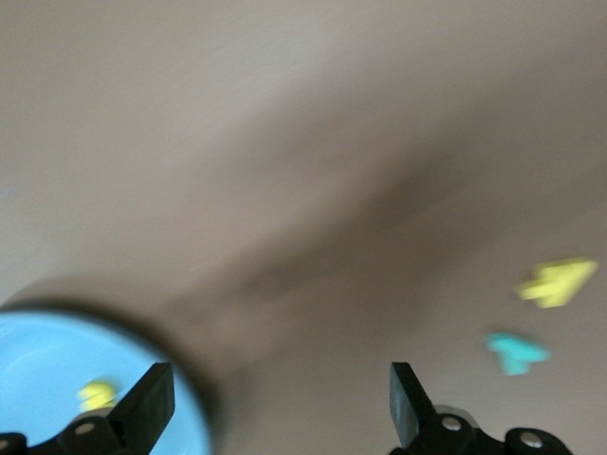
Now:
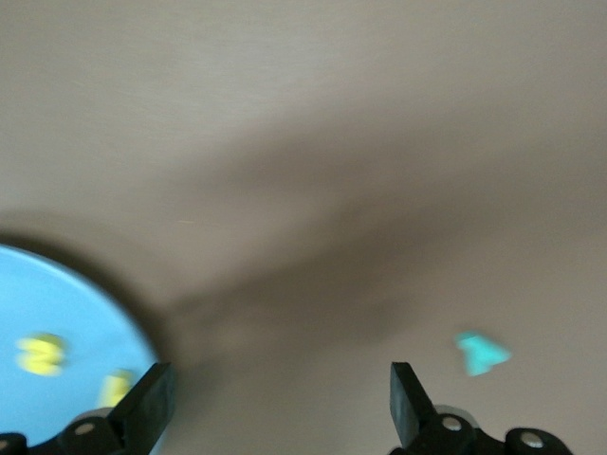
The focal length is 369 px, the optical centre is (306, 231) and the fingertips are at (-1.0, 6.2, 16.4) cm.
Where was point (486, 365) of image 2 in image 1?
[524, 364]
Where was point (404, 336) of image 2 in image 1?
[432, 335]
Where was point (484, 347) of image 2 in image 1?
[520, 347]
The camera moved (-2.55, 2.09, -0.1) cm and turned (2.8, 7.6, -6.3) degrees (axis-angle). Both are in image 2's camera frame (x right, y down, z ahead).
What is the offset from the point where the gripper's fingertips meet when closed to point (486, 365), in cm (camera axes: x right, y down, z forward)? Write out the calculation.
In image 1: (524, 364)
Lens distortion: small
Without the rotation = (524, 364) rotated by (-2.8, -7.6, 6.3) degrees = (450, 395)
Parallax in x = 450 − 486 = -36 px
Pixels from centre = 450 − 306 = 144 px
Depth = (focal length × move right − pixels from centre × move ahead) / parallax = (369 × (-2.55) − 144 × (-0.1)) / (-36) = (-940.95 − (-14.4)) / (-36) = -926.55 / (-36) = 25.7 cm
Right of the camera ≈ 12.7 cm
Down from the camera ≈ 9.5 cm
From the fingertips = (right, down, depth) − fingertips = (12.7, 9.5, 25.7) − (-1.0, 6.2, 16.4) = (13.7, 3.3, 9.3) cm
Would the fingertips close on that exact spot? no
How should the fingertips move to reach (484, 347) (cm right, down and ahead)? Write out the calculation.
In image 1: (520, 347)
Lens distortion: small
Without the rotation = (520, 347) rotated by (-2.8, -7.6, 6.3) degrees = (448, 379)
Parallax in x = 448 − 484 = -36 px
Pixels from centre = 448 − 306 = 142 px
Depth = (focal length × move right − pixels from centre × move ahead) / parallax = (369 × (-2.55) − 142 × (-0.1)) / (-36) = (-940.95 − (-14.2)) / (-36) = -926.75 / (-36) = 25.7 cm
Right of the camera ≈ 12.6 cm
Down from the camera ≈ 8.2 cm
From the fingertips = (right, down, depth) − fingertips = (12.6, 8.2, 25.7) − (-1.0, 6.2, 16.4) = (13.6, 2.0, 9.3) cm
Would the fingertips close on that exact spot? no
